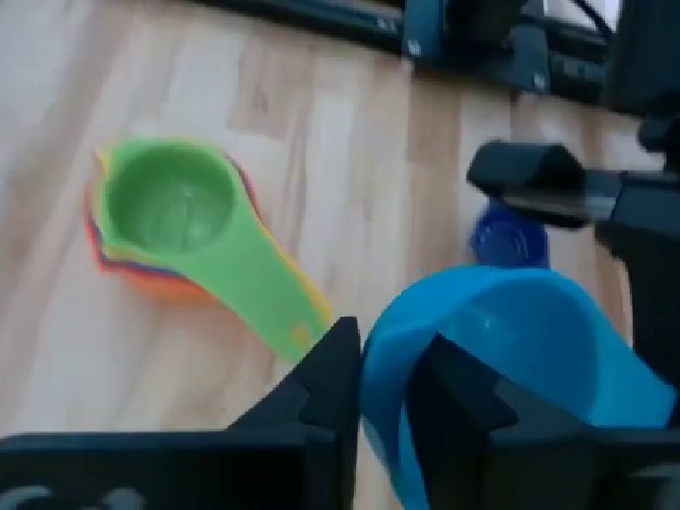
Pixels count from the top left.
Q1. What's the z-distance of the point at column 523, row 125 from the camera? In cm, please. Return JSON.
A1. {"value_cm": 39.8}

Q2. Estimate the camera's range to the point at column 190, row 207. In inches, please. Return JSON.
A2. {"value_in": 9.6}

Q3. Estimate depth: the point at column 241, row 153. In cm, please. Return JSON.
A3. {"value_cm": 32.6}

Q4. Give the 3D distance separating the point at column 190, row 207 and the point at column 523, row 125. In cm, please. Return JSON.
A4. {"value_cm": 29.7}

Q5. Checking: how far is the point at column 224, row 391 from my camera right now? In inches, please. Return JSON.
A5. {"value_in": 10.3}

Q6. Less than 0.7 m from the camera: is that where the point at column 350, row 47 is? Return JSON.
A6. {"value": true}

